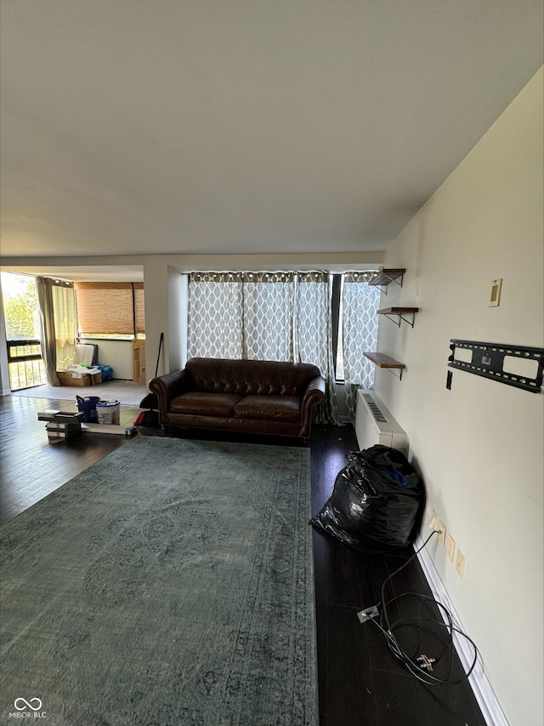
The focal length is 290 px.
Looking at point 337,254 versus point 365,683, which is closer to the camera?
point 365,683

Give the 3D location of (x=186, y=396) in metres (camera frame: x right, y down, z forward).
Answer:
(-1.09, 0.42, 3.66)

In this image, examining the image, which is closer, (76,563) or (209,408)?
(76,563)

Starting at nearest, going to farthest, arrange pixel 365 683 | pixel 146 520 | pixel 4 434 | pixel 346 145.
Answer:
pixel 365 683
pixel 346 145
pixel 146 520
pixel 4 434

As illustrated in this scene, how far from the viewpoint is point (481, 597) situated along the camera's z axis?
1.13 metres

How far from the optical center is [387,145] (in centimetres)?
142

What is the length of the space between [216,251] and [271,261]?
2.38ft

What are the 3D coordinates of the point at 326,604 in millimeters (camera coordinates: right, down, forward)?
(280, 1232, 1460)

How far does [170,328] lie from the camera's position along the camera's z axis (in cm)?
412

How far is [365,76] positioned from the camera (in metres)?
1.02

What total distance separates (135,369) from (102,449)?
3.62 m

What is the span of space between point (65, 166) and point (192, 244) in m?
1.73

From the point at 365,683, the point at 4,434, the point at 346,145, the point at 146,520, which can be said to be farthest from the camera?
the point at 4,434

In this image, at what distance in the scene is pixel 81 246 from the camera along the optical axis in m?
3.62

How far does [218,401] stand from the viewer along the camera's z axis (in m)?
3.52

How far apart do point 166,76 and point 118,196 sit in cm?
131

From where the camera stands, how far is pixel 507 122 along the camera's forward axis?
3.69 feet

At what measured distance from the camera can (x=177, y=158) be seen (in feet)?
5.19

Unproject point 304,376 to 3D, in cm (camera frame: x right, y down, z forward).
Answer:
(44, 18, 388)

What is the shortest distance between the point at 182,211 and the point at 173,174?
2.12 ft

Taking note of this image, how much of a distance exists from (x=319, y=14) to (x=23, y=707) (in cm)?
244

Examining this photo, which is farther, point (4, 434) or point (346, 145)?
point (4, 434)

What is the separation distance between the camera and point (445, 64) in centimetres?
96
